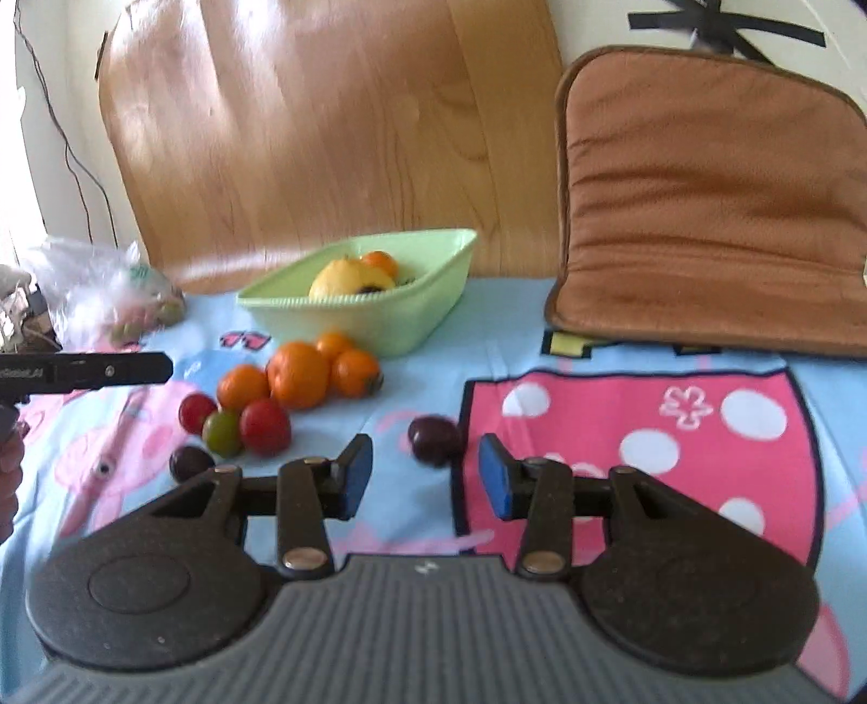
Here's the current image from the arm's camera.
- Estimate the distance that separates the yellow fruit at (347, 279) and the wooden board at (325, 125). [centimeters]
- Around 23.9 centimeters
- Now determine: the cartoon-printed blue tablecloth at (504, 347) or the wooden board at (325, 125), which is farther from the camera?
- The wooden board
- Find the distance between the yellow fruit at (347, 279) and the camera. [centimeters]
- Around 27.6 centimeters
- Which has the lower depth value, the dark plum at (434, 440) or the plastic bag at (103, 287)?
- The dark plum
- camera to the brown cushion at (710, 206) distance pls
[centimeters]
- Around 28.7 centimeters
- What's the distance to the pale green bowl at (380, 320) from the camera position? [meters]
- Around 0.253 meters
